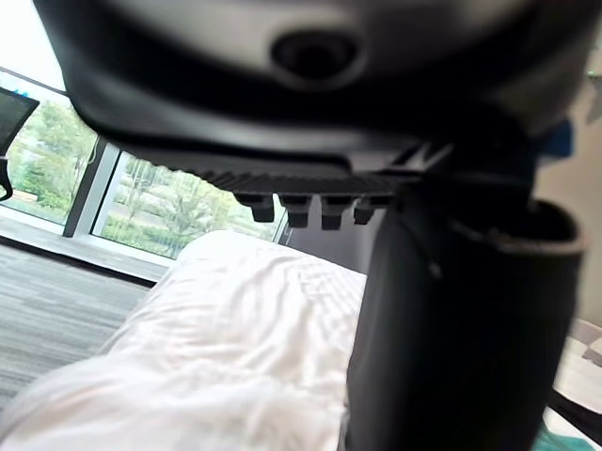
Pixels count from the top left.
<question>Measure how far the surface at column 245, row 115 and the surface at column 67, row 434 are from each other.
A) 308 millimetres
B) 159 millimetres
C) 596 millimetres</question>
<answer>A</answer>
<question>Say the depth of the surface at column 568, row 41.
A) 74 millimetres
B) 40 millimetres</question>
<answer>B</answer>
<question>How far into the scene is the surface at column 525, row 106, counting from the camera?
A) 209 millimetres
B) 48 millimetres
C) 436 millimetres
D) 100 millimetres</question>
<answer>B</answer>
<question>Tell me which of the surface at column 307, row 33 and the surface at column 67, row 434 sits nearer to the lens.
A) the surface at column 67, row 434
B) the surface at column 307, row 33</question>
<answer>B</answer>
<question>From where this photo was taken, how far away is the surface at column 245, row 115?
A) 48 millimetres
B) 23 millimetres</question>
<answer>A</answer>
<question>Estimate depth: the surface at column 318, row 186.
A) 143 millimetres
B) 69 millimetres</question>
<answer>B</answer>
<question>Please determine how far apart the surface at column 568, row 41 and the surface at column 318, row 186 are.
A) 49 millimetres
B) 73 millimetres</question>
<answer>A</answer>
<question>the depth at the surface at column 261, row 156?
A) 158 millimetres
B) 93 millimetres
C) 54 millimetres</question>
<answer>C</answer>
